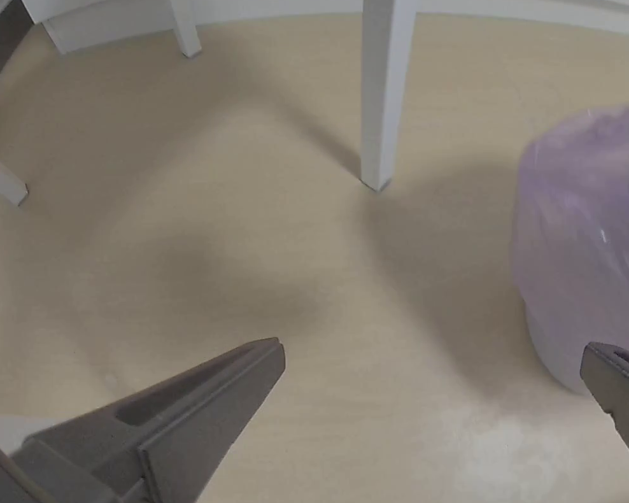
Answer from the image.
Which one's further back, the spot at pixel [344, 153] or the spot at pixel [343, 283]?
the spot at pixel [344, 153]
Order the spot at pixel [279, 92] and the spot at pixel [305, 352] by distance to the camera: which is closest?
the spot at pixel [305, 352]
how far away is the spot at pixel [545, 23] from the camera in this shot
In cm, please. Roughly is fine.
43 centimetres
hey which is further back, the spot at pixel [424, 240] or the spot at pixel [242, 78]
the spot at pixel [242, 78]
What's the distance between the spot at pixel [545, 23] and the spot at pixel [279, 92]? In cm, please. Roughly is fine.
53 centimetres
